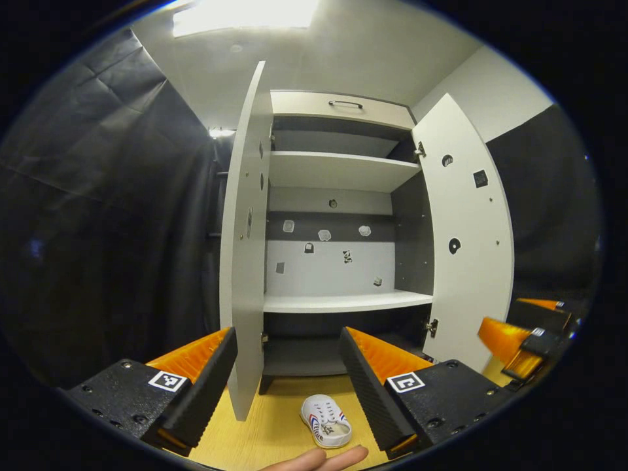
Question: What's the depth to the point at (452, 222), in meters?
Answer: approximately 0.436 meters

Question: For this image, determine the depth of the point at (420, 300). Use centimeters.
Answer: approximately 46.9 centimeters

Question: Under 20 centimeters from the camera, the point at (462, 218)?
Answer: no

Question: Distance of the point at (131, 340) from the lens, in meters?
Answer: approximately 0.418 meters

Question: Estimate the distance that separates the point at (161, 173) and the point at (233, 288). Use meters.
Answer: approximately 0.796 meters

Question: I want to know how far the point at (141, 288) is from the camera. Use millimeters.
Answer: approximately 541 millimeters

